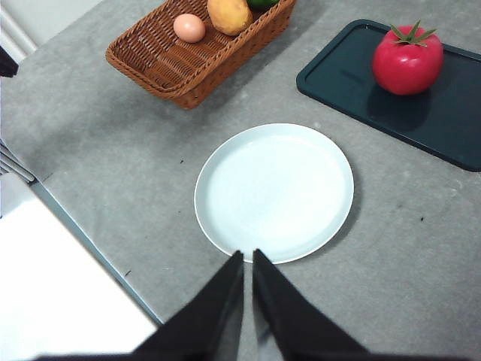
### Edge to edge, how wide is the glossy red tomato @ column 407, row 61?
3.0 inches

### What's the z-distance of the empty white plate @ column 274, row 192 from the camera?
15.8 inches

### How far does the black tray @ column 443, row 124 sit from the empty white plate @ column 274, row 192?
8.4 inches

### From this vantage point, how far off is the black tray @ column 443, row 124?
15.7 inches

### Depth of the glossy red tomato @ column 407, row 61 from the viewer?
15.0 inches

